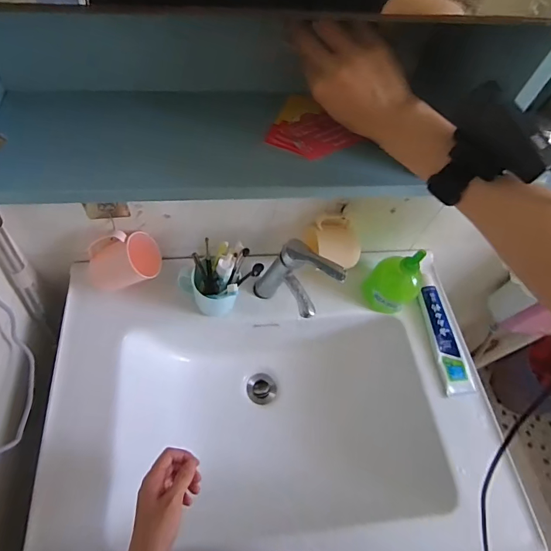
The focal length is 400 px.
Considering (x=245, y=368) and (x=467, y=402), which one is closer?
(x=467, y=402)

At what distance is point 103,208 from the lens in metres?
0.59

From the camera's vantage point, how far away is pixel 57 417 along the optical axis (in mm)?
624

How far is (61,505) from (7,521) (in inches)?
4.06

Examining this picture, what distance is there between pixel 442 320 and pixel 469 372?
91 millimetres

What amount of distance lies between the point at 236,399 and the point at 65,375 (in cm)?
32.6

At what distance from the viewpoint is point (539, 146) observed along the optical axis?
26.7 cm

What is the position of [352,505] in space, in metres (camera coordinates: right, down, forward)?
(0.121, 0.370, 0.757)

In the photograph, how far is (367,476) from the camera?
76.8 centimetres

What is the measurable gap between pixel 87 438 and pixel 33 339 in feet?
0.65

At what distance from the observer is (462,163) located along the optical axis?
0.31 metres

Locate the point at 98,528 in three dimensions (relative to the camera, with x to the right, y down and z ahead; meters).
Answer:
(-0.248, 0.337, 0.596)

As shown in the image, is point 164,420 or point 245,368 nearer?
point 164,420

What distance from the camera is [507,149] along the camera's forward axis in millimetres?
279

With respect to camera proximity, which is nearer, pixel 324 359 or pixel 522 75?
pixel 522 75

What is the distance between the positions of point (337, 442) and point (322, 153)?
0.58m

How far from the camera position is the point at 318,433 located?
0.82m

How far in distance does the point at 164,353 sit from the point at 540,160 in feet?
2.15

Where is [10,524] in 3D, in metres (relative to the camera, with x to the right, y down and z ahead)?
(-0.388, 0.352, 0.619)

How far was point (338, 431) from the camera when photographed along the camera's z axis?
812 mm

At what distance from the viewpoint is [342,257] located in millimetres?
705

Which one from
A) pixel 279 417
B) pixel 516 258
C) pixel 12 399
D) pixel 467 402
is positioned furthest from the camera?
pixel 279 417

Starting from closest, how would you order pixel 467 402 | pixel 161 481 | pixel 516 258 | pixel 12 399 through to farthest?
1. pixel 516 258
2. pixel 161 481
3. pixel 12 399
4. pixel 467 402
